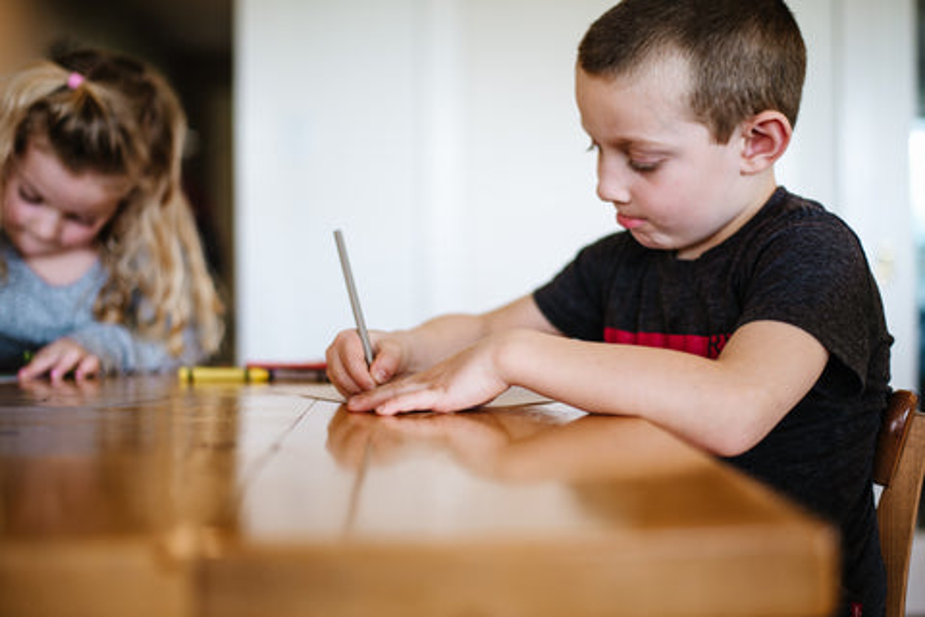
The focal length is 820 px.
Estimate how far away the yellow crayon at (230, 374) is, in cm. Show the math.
Edge pixels: (177, 374), (270, 375)
Physical span ~ 13.0 cm
Span in the image = sqrt((270 - 177)**2 + (375 - 374)**2) = 93 px
Depth = focal length * physical span / span in the image = 820 * 13.0 / 93 = 114.6 cm
